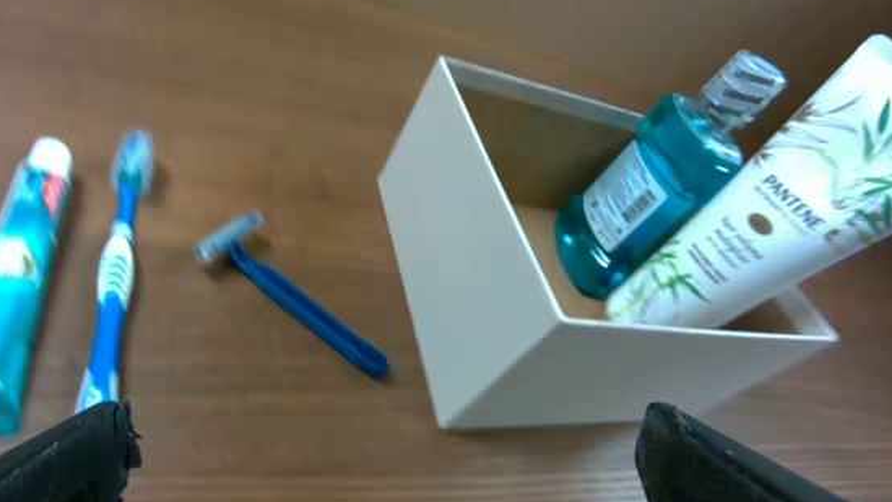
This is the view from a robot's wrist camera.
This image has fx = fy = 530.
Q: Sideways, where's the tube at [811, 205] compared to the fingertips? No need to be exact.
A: Right by 20 centimetres.
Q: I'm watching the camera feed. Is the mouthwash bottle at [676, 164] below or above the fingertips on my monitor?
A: Above.
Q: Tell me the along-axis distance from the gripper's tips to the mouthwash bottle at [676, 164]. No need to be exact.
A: 23 centimetres.
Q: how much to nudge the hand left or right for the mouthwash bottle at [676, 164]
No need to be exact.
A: Right by 17 centimetres.
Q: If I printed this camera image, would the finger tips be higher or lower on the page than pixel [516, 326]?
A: Lower.
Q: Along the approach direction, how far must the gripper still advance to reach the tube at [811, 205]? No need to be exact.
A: 15 centimetres.
